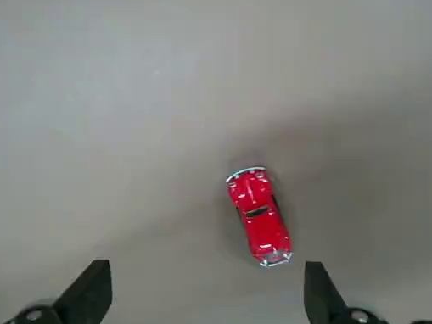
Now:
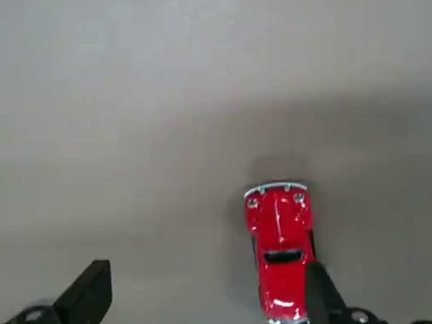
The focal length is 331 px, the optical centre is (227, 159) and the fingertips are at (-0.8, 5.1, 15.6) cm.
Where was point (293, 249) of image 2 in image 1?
[262, 207]
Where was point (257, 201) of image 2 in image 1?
[235, 183]
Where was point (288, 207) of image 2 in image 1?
[255, 182]
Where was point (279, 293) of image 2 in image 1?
[260, 238]
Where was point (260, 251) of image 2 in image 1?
[242, 213]
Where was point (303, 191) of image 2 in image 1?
[263, 170]
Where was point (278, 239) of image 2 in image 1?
[252, 202]
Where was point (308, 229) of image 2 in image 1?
[270, 194]
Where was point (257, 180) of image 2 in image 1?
[232, 171]
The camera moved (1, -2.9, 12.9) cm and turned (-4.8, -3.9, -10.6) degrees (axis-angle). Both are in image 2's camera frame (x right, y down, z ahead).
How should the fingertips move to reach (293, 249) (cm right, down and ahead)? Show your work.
In image 1: (262, 207)
Lens distortion: small
Without the rotation = (262, 207) rotated by (4.8, 3.9, 10.6) degrees = (278, 187)
Disparity in y = 187 − 249 = -62 px
Pixels from centre = 187 − 159 = 28 px
Depth = (focal length × move down − pixels from centre × move ahead) / disparity = (331 × (-2.9) − 28 × 12.9) / (-62) = (-959.9 − 361.2) / (-62) = -1321.1 / (-62) = 21.3 cm
Right of the camera = (x − centre x) × depth / focal length = (293 − 227) × 21.3 / 331 = 4.2 cm
Down from the camera = (y − centre y) × depth / focal length = (249 − 159) × 21.3 / 331 = 5.8 cm
From the fingertips = (right, down, depth) − fingertips = (4.2, 5.8, 21.3) − (-0.8, 5.1, 15.6) = (5.0, 0.7, 5.7) cm
Between the fingers? no
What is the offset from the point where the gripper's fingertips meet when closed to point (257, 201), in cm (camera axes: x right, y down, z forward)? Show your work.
In image 1: (235, 183)
Lens distortion: small
Without the rotation = (235, 183) rotated by (4.8, 3.9, 10.6) degrees = (255, 159)
Disparity in y = 159 − 201 = -42 px
Pixels from centre = 159 − 159 = 0 px
Depth = (focal length × move down − pixels from centre × move ahead) / disparity = (331 × (-2.9) − 0 × 12.9) / (-42) = (-959.9 − 0) / (-42) = -959.9 / (-42) = 22.9 cm
Right of the camera = (x − centre x) × depth / focal length = (257 − 227) × 22.9 / 331 = 2.1 cm
Down from the camera = (y − centre y) × depth / focal length = (201 − 159) × 22.9 / 331 = 2.9 cm
From the fingertips = (right, down, depth) − fingertips = (2.1, 2.9, 22.9) − (-0.8, 5.1, 15.6) = (2.9, -2.2, 7.3) cm
Between the fingers? no
